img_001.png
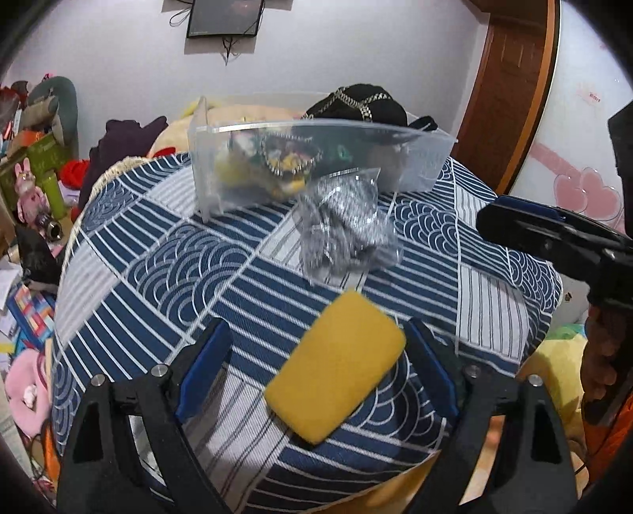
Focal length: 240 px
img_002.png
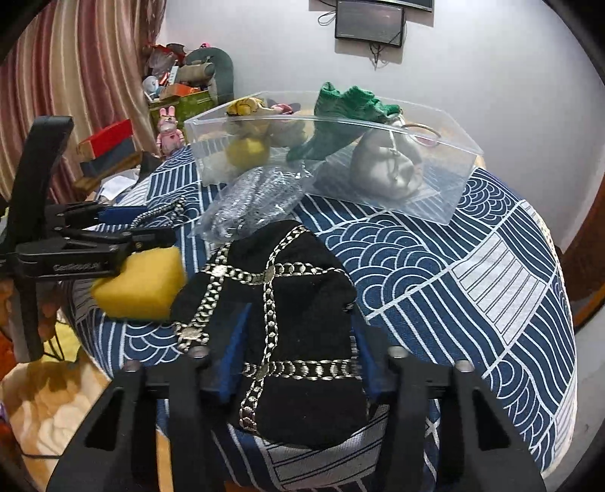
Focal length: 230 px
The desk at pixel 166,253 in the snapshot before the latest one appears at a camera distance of 0.151 m.
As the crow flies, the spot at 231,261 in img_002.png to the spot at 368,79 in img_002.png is 1.513 m.
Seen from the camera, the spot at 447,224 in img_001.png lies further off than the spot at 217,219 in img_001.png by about 0.036 m.
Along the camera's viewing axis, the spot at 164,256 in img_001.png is 0.149 m out.
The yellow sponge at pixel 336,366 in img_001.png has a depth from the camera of 0.087 m.
